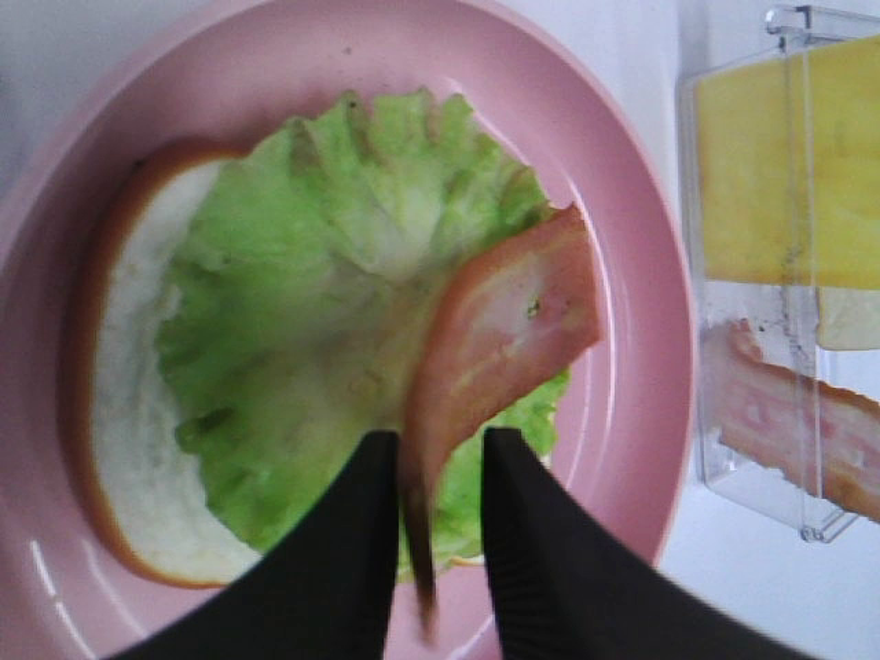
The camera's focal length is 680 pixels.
- Distance from the end of the fingers to the plate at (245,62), please. Measure in cm. Format: JSON
- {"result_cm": 9.5}
- Distance from the end of the fingers to the bacon strip at (517,315), please. Measure in cm. Format: JSON
- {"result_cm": 6.6}
